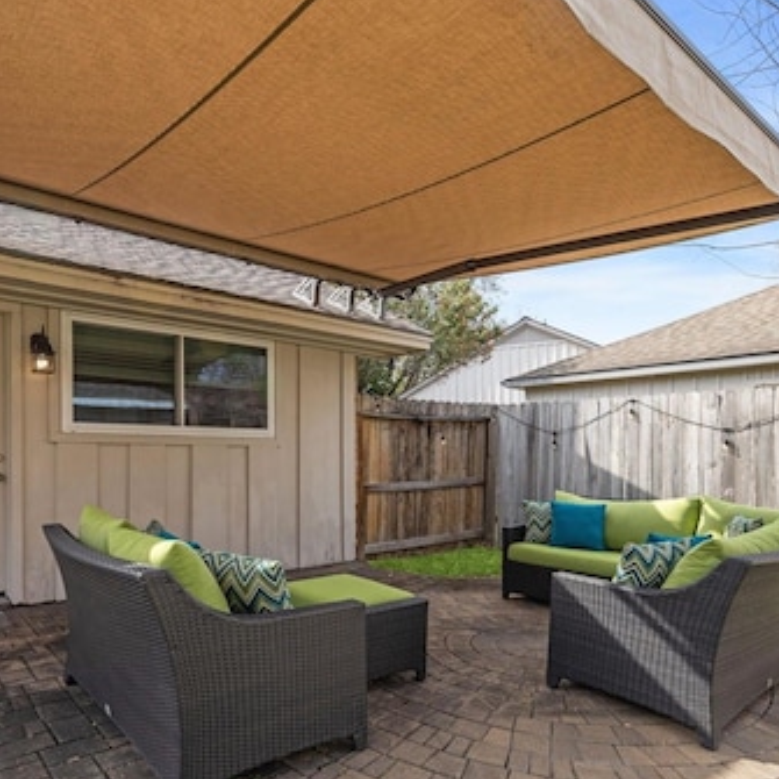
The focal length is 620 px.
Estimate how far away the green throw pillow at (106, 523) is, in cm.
311.5
